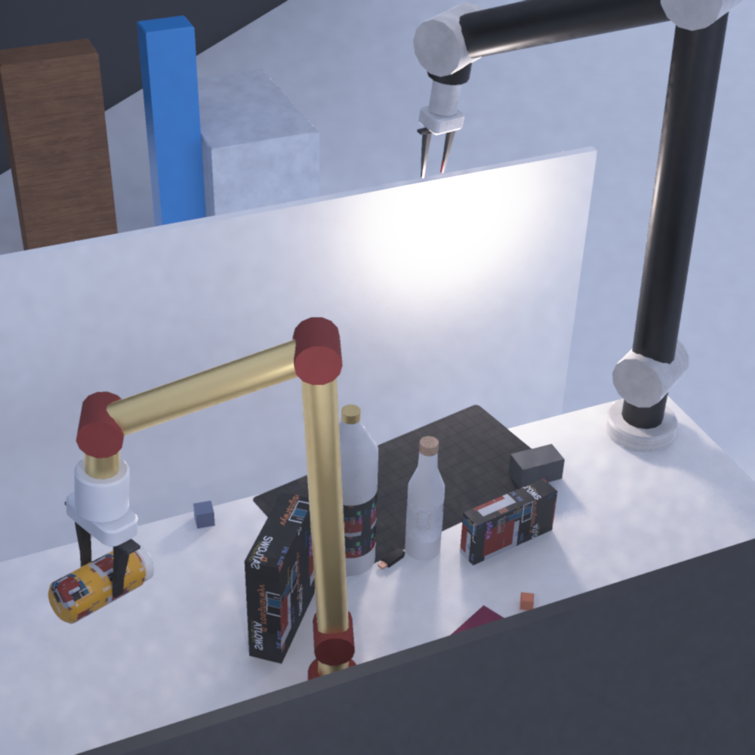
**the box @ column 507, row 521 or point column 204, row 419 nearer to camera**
the box @ column 507, row 521

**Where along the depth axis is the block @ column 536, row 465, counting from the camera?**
7.5 feet

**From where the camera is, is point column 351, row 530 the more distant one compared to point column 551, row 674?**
yep

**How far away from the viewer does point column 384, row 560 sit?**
7.0 feet

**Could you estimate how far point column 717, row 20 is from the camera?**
6.4 feet

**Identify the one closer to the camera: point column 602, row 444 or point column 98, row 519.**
point column 98, row 519

